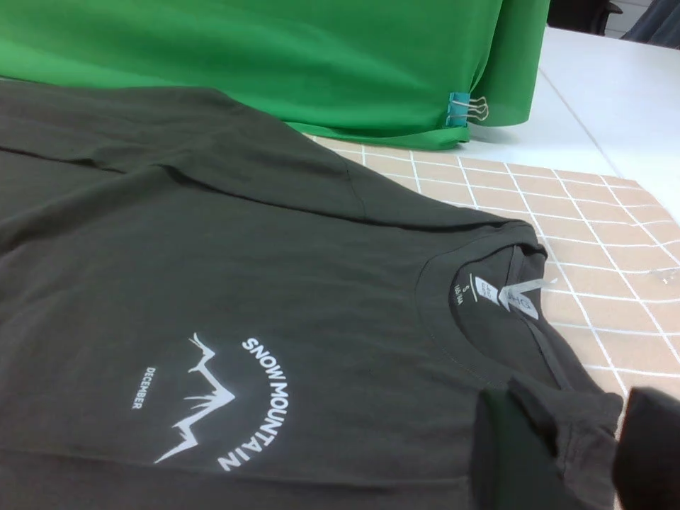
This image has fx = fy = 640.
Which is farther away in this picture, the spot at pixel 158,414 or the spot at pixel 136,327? the spot at pixel 136,327
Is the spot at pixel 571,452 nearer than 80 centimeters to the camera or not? yes
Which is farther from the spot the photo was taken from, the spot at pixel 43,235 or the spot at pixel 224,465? the spot at pixel 43,235
